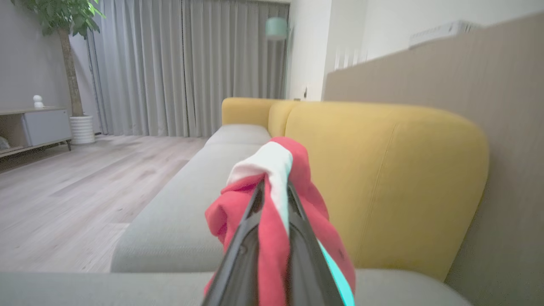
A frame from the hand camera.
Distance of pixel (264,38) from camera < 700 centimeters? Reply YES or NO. YES
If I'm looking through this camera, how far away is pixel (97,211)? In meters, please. about 1.230 meters
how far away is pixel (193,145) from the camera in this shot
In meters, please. about 2.932 meters
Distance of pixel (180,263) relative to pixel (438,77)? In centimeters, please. about 91.4 centimeters
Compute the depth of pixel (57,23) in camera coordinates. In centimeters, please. about 224.6 centimeters
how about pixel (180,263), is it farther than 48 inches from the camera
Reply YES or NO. NO
